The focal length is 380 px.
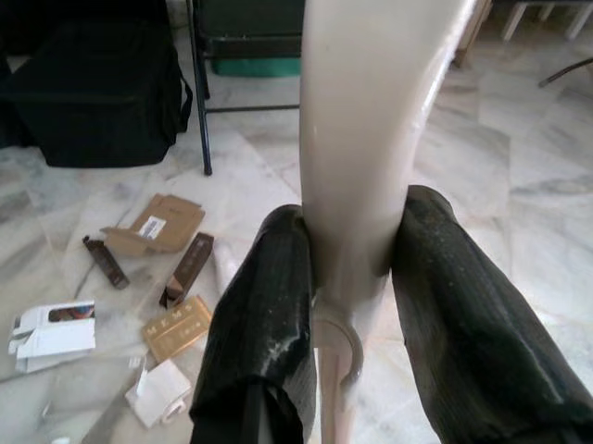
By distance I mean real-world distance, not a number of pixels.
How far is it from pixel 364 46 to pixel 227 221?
0.920m

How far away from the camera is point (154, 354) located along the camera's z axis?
73.1cm

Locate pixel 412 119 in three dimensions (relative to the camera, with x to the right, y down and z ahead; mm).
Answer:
(19, -16, 63)

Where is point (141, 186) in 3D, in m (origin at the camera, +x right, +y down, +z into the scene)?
(-0.421, -0.085, 1.015)

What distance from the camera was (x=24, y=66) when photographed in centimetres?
93.1

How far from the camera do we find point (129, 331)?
76.3 centimetres

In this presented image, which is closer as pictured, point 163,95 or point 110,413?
point 110,413

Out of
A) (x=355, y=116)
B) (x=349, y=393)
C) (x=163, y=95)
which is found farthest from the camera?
(x=163, y=95)

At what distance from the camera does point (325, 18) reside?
0.061m

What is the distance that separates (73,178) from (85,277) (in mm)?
324

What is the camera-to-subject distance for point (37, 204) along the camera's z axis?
94.9 centimetres

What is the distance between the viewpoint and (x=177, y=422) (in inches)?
26.11

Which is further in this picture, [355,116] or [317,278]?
[317,278]

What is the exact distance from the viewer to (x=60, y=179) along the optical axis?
1.006 meters

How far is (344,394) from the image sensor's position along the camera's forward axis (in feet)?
0.349

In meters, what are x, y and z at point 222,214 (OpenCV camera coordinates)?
(-0.192, -0.009, 0.975)

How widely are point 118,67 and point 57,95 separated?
168mm

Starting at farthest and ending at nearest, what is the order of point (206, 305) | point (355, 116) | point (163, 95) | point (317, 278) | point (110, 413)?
point (163, 95)
point (206, 305)
point (110, 413)
point (317, 278)
point (355, 116)

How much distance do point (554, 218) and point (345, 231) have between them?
3.973 feet

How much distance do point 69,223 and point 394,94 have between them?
1035 mm

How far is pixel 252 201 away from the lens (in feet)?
3.314

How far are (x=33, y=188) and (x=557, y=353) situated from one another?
46.49 inches

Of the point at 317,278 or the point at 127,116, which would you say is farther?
the point at 127,116
